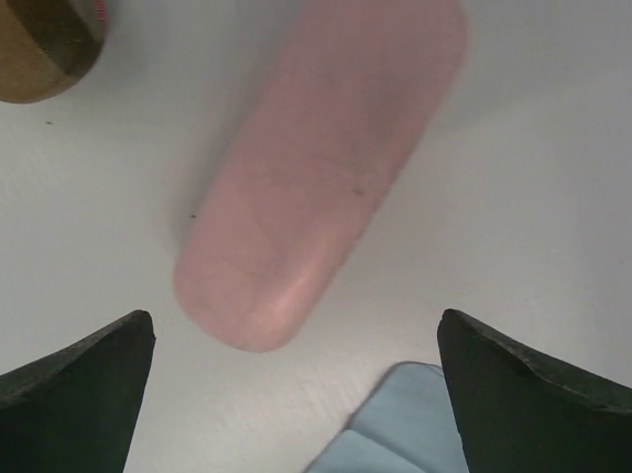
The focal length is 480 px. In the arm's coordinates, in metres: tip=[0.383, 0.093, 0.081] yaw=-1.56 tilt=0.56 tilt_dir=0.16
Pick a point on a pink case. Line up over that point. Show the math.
Pink case: pixel (322, 177)
Spot straight below the gripper: (304, 276)
Offset right in the image ≈ 0.005 m
Offset up in the image ≈ 0.039 m
Image right, in the arm's axes = (cos(yaw), sin(yaw)) = (cos(-1.56), sin(-1.56)) = (0.011, -1.000)
Image up, in the arm's axes = (-sin(yaw), cos(yaw)) = (1.000, 0.011)
Move = offset right * image right + offset up * image up = 0.005 * (0.011, -1.000) + 0.039 * (1.000, 0.011) = (0.039, -0.005) m
Goal = tip + move = (0.383, 0.093) + (0.039, -0.005) = (0.422, 0.088) m
Length of the move = sqrt(0.039^2 + (-0.005)^2) = 0.039 m
Lined up to begin with (within 0.02 m)? 0.039 >= 0.02, so no
